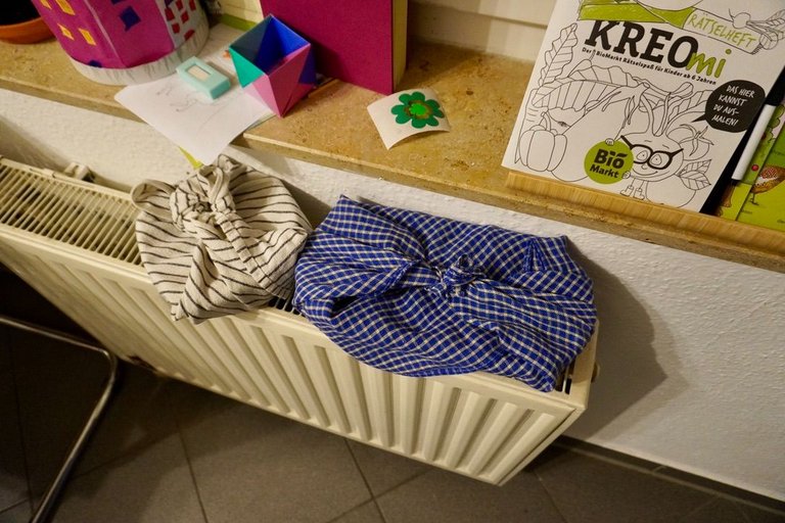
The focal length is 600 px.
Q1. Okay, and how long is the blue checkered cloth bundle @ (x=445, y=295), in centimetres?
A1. Approximately 35.0 centimetres.

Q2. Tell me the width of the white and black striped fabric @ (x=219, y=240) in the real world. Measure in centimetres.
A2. I'd estimate 20.9 centimetres.

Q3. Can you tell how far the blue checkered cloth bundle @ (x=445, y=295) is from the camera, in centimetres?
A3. Approximately 70.0 centimetres.

